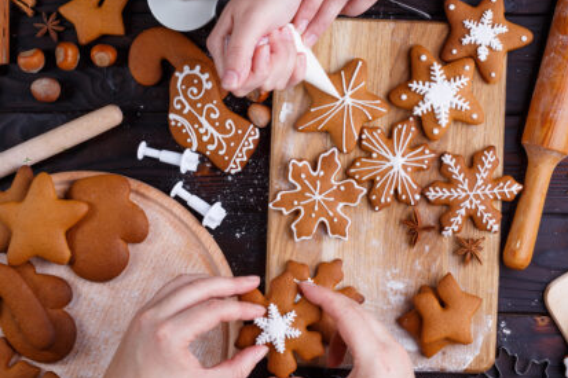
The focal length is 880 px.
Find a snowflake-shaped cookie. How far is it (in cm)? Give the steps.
Pixel: (471, 191)
Edge pixels: (440, 216), (498, 164)
Apparent span = sqrt((498 - 440)^2 + (216 - 164)^2) = 78 px
Actual span: about 5.7 cm
Depth = focal length * actual span / apparent span = 880 * 5.7 / 78 = 64.3 cm
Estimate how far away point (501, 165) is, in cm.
65.5
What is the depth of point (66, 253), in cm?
61.1
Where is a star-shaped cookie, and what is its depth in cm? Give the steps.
Pixel: (343, 106)
Edge pixels: (322, 131), (367, 73)
Apparent span = sqrt((367 - 322)^2 + (131 - 73)^2) = 73 px
Actual span: about 5.4 cm
Depth = focal length * actual span / apparent span = 880 * 5.4 / 73 = 65.1 cm
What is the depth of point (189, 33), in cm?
65.8
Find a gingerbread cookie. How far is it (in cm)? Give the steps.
Pixel: (284, 323)
Edge pixels: (282, 377), (293, 263)
Apparent span = sqrt((293 - 282)^2 + (377 - 263)^2) = 115 px
Actual span: about 8.1 cm
Depth = focal length * actual span / apparent span = 880 * 8.1 / 115 = 62.0 cm
